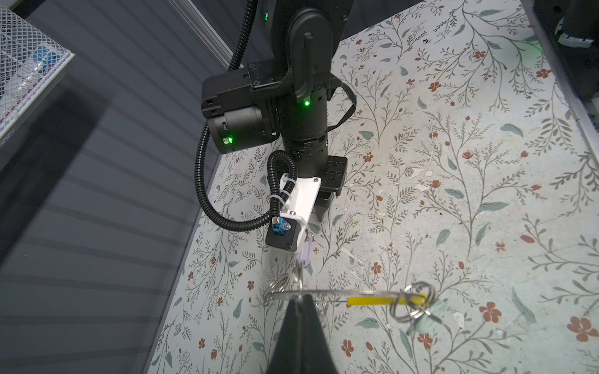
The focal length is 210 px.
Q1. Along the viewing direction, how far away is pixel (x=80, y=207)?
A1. 417 millimeters

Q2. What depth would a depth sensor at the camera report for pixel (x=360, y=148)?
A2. 402 millimeters

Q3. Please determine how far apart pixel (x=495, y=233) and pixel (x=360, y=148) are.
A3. 227 millimeters

